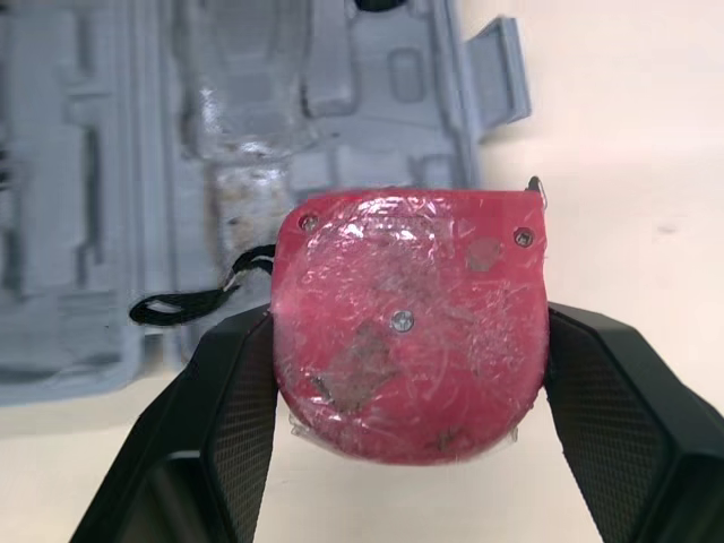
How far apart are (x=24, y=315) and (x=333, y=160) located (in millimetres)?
128

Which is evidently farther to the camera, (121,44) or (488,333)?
(121,44)

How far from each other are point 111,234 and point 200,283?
0.123 ft

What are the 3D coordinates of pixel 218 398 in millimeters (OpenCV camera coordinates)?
(-21, 18, 64)

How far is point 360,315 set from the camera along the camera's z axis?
8.8 centimetres

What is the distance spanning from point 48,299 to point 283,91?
0.120m

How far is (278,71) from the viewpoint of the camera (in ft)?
0.595

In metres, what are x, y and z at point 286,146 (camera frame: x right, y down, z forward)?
(-0.030, -0.050, 0.176)

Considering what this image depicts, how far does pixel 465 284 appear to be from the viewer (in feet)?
0.286

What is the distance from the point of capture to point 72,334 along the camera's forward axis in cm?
15.9

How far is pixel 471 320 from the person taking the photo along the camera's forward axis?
85mm

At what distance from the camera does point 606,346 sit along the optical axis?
73mm

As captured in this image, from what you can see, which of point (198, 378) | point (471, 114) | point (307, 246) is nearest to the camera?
point (198, 378)

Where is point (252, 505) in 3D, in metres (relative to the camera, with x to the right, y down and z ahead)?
(-0.018, 0.039, 0.075)

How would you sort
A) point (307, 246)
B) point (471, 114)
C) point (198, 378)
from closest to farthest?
point (198, 378)
point (307, 246)
point (471, 114)

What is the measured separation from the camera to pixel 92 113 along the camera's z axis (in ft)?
0.563

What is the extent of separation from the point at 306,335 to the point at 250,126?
0.393 ft

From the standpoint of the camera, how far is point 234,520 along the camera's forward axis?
6.5 centimetres

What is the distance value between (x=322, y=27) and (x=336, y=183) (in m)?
0.069

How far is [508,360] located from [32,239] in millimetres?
173

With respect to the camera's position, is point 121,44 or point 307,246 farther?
point 121,44

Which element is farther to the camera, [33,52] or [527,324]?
[33,52]

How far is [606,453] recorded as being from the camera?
2.73 inches
